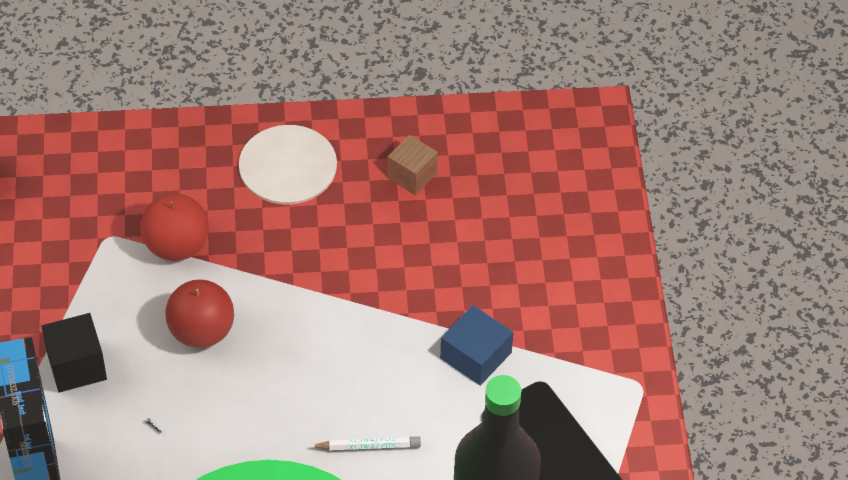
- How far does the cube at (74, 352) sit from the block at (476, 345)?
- ~1.3 ft
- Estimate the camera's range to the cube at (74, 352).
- ~7.5 ft
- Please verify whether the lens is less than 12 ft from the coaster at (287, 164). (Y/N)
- Y
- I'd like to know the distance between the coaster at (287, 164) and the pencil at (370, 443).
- ~1.2 ft
